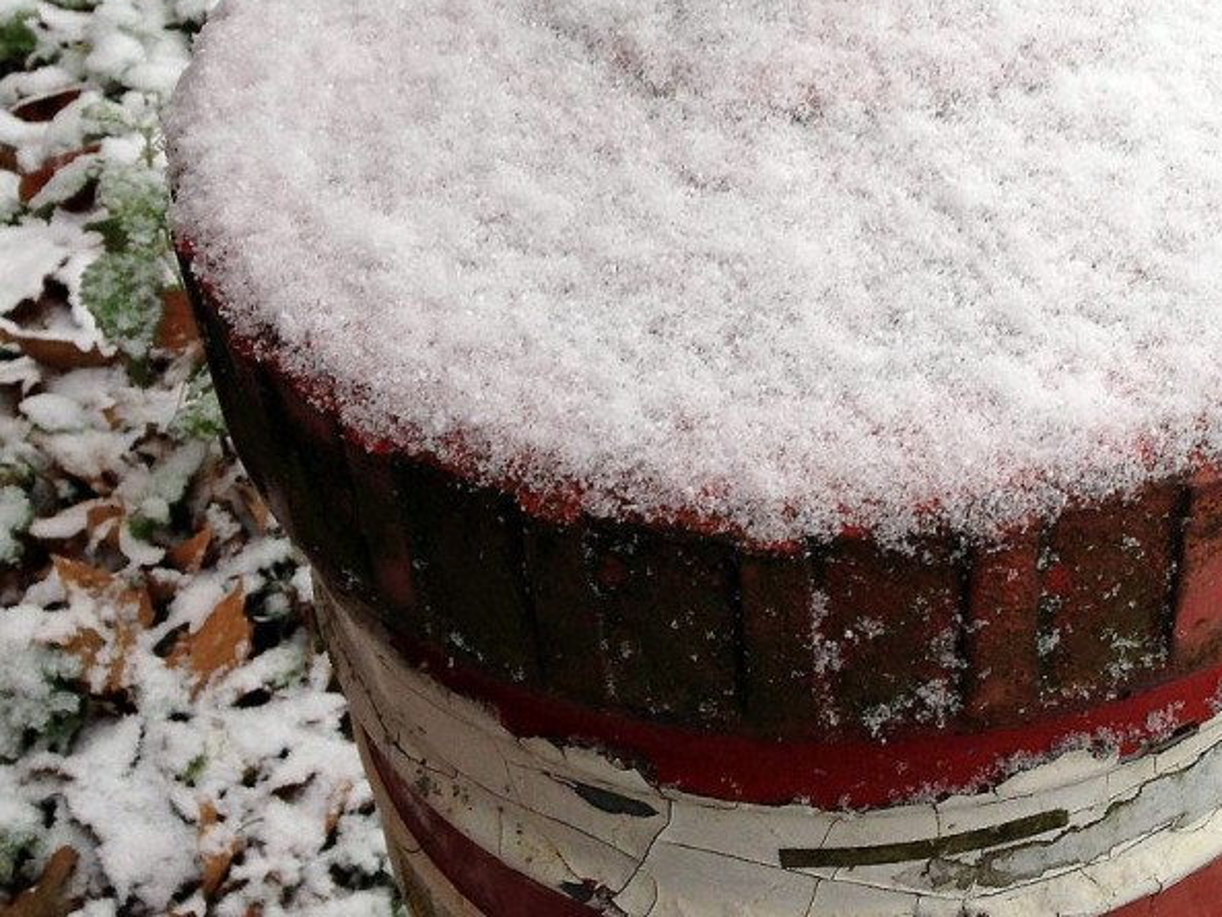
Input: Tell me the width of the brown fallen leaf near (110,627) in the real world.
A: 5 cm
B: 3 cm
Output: A
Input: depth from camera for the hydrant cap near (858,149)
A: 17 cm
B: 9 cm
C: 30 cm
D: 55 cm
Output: D
